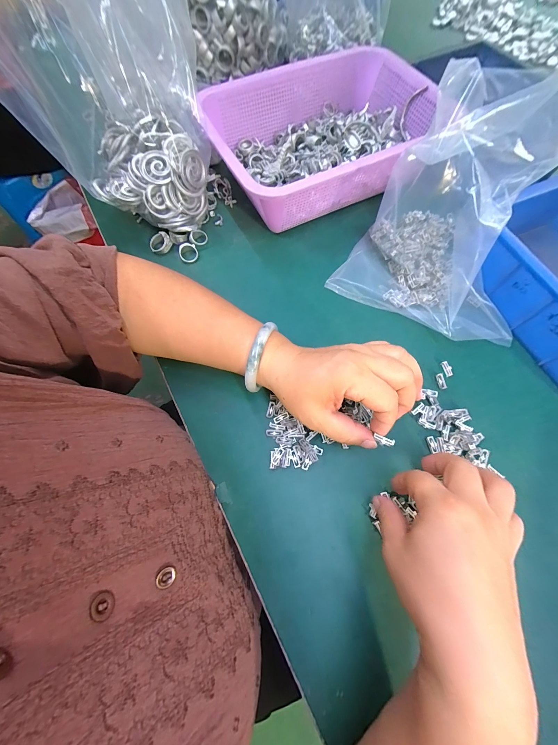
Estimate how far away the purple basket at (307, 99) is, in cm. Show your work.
Edges: (226, 165), (435, 84)
True span ≈ 31.3 cm
Span in the image = √((435 − 226)² + (165 − 84)²) = 224 px
Focal length ≈ 270 px
Distance from the camera = focal length × true span / span in the image = 270 × 31.3 / 224 = 37.7 cm
